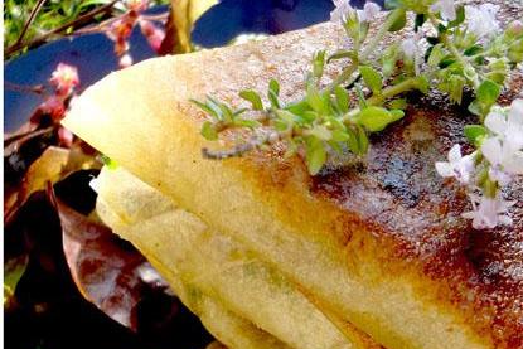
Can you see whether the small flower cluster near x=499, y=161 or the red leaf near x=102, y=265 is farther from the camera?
red leaf
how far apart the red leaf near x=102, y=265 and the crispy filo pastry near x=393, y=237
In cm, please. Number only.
10.0
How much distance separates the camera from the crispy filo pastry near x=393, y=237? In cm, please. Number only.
23.5
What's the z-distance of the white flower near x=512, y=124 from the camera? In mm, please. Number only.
220
